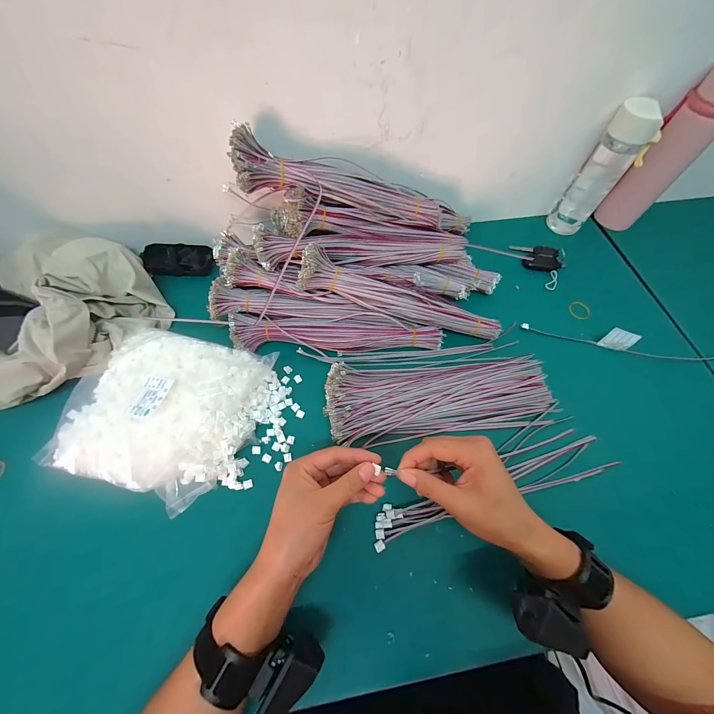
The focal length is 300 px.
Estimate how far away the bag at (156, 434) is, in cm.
36.6
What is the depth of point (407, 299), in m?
0.394
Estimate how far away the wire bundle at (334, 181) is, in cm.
43.4
